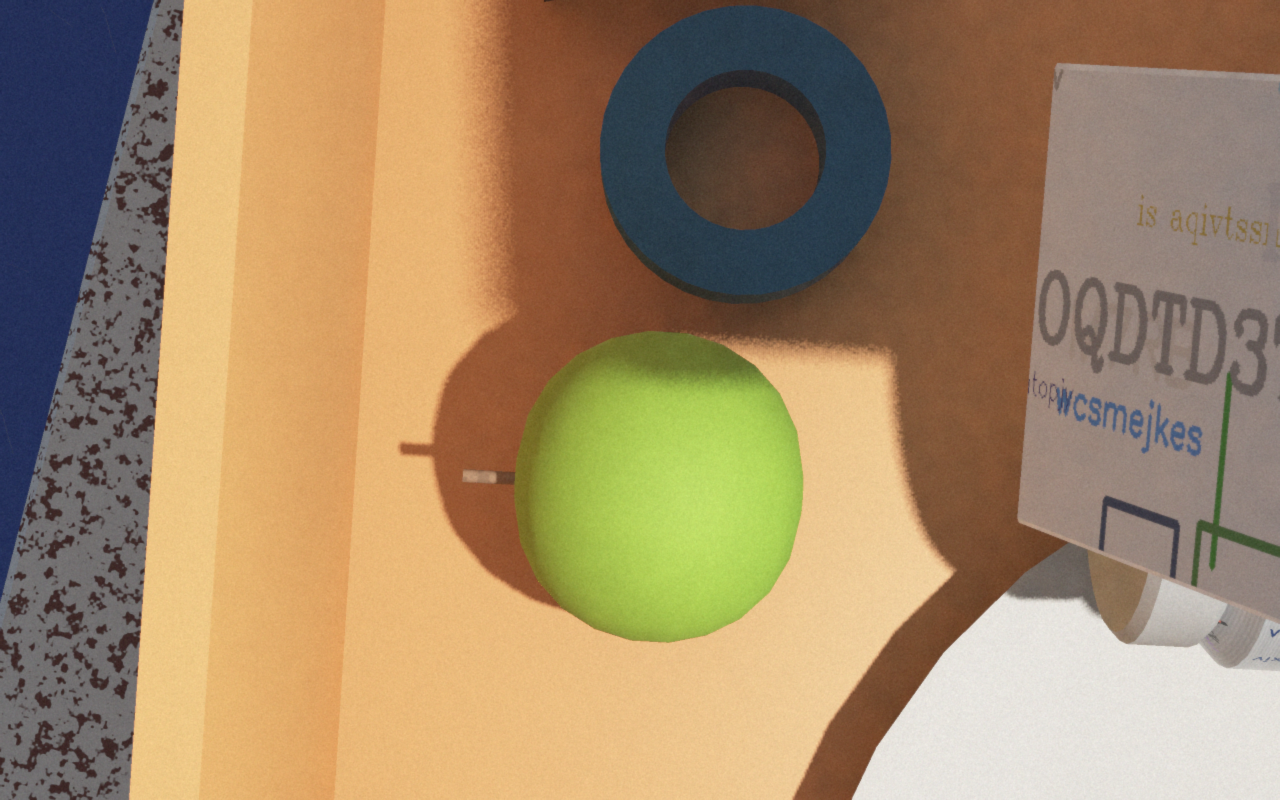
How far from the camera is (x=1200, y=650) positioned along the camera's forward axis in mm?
506

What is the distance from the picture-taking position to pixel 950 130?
522 mm

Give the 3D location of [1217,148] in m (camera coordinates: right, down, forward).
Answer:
(0.070, -0.031, 0.308)

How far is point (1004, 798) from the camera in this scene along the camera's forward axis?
0.50 m

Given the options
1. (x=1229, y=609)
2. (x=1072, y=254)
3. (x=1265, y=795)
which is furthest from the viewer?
(x=1265, y=795)

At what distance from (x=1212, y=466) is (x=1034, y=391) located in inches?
1.72

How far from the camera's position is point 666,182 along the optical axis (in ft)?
1.65

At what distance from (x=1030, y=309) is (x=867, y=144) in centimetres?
5.0

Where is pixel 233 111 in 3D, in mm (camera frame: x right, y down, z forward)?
(-57, -40, 354)

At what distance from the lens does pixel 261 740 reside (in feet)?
1.33

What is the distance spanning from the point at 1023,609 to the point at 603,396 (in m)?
0.10

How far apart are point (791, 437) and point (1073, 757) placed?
0.297 feet

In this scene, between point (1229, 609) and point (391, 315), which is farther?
point (391, 315)

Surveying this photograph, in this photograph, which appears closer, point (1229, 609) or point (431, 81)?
point (1229, 609)

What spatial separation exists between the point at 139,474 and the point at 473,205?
8.8 cm

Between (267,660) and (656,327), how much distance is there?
0.462 feet

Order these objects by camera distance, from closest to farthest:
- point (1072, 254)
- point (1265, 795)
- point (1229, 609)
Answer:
point (1072, 254)
point (1229, 609)
point (1265, 795)

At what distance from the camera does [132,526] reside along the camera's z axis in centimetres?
52.0

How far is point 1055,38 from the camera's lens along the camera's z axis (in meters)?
0.52

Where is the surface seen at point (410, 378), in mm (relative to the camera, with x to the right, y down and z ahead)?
(-47, -4, 519)

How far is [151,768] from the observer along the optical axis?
1.145 ft

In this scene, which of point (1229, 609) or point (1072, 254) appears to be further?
point (1229, 609)

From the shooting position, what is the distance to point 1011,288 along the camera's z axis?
521 mm
